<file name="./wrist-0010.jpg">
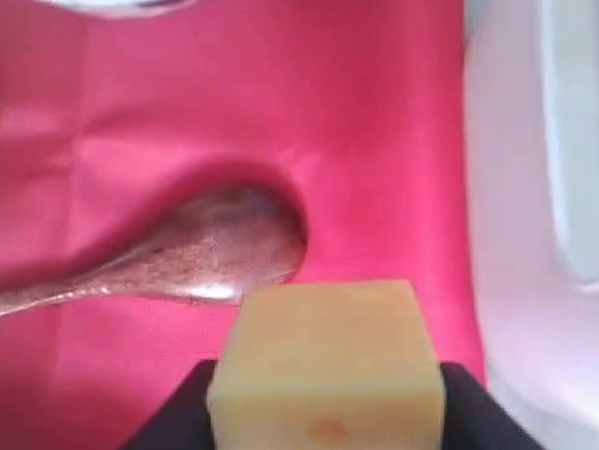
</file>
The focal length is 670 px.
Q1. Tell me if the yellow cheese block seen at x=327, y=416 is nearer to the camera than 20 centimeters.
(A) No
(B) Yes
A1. (B) Yes

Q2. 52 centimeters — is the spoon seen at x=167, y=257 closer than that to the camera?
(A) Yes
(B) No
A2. (A) Yes

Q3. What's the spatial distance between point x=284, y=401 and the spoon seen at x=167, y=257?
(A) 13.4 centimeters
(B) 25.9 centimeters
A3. (A) 13.4 centimeters

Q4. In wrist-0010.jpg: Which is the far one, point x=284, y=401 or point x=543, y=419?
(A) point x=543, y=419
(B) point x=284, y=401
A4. (A) point x=543, y=419

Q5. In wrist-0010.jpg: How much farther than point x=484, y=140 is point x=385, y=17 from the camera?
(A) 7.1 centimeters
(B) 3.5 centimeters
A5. (B) 3.5 centimeters

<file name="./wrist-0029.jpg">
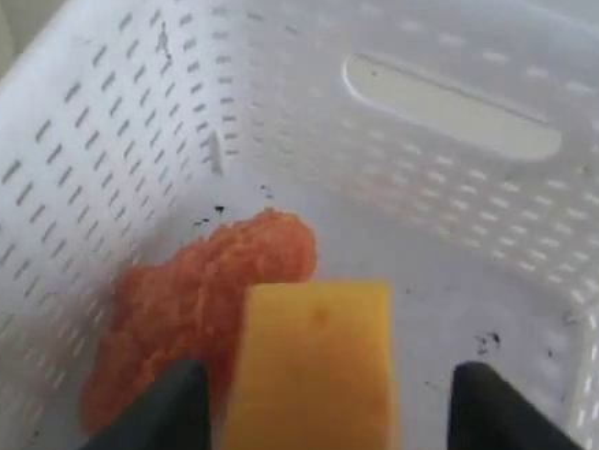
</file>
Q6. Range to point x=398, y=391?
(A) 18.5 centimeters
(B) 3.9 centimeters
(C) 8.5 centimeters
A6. (A) 18.5 centimeters

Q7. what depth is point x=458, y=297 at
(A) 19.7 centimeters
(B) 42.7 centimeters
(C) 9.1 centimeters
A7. (A) 19.7 centimeters

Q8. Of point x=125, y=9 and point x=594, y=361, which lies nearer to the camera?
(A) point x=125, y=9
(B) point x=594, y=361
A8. (A) point x=125, y=9

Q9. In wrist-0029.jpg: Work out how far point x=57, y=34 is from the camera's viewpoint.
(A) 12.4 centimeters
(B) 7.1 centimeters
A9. (A) 12.4 centimeters

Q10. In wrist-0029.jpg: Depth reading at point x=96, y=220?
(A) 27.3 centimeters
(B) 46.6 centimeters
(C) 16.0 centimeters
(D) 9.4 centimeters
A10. (C) 16.0 centimeters

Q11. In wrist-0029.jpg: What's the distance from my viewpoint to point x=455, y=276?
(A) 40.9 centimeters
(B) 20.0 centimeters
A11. (B) 20.0 centimeters

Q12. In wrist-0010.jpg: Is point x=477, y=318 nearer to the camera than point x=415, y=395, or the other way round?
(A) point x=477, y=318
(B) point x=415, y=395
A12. (B) point x=415, y=395

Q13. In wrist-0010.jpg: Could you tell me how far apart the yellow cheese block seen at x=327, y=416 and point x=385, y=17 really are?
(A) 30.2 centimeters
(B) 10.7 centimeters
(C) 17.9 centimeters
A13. (C) 17.9 centimeters

